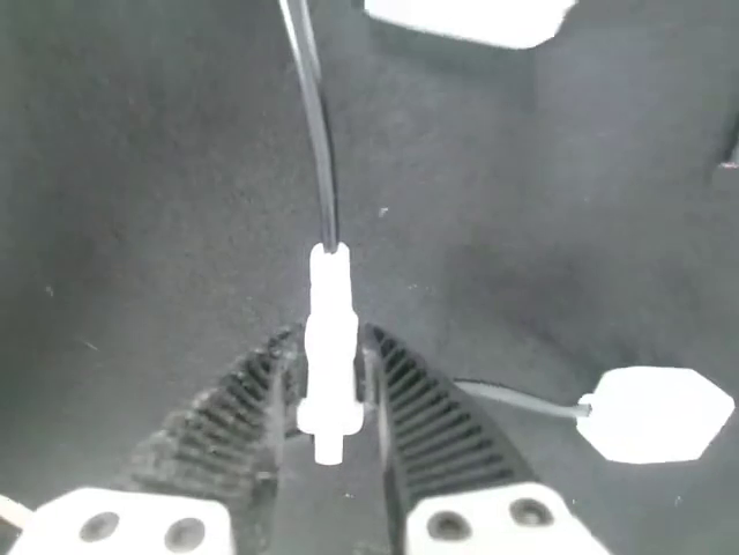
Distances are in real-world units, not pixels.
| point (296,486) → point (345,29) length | 6.7 inches |
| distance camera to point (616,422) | 7.3 inches |
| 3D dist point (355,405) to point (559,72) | 4.4 inches |
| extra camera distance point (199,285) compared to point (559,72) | 1.1 inches |
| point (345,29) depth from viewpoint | 5.9 inches |
